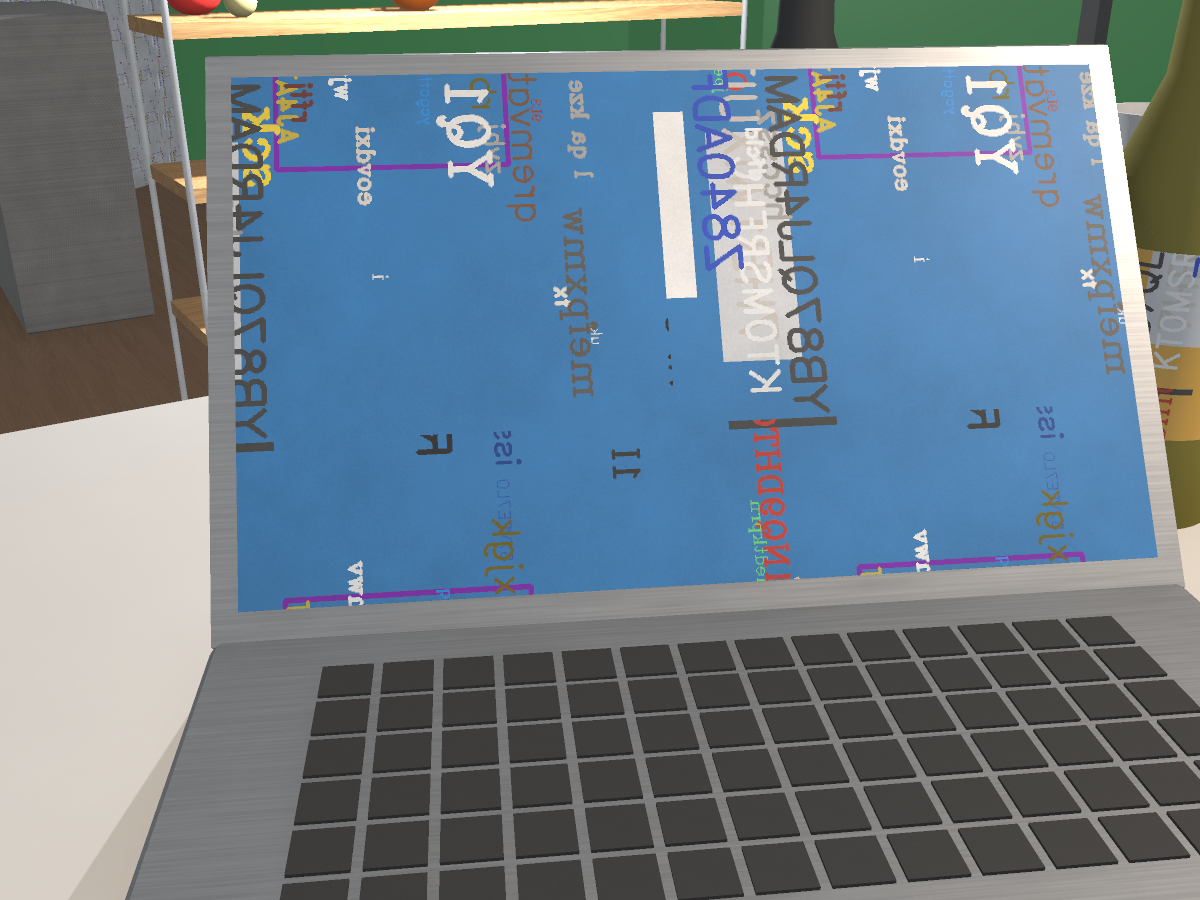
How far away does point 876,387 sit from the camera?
1.394ft

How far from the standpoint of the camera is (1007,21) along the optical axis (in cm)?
394.4

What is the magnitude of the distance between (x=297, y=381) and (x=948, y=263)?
238 mm

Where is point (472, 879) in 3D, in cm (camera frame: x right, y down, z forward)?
(-3.1, 10.5, 29.0)

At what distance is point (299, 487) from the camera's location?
40.0 cm

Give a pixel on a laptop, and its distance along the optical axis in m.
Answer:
(682, 486), 0.412 m

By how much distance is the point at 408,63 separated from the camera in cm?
43.0

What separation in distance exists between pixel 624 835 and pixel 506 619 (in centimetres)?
11.1

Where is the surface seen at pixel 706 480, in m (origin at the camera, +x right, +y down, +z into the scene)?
(0.037, 0.011, 0.414)

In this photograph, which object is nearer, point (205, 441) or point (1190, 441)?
point (1190, 441)

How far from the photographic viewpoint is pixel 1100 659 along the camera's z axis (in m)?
0.379

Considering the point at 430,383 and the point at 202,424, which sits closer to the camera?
the point at 430,383

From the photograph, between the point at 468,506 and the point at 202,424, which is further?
the point at 202,424

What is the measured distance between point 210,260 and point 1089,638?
323mm

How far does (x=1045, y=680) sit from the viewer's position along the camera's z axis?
0.367 m

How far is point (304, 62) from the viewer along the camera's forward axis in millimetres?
426

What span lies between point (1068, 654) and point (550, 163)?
0.799 ft

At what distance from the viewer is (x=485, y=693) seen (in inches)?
14.24
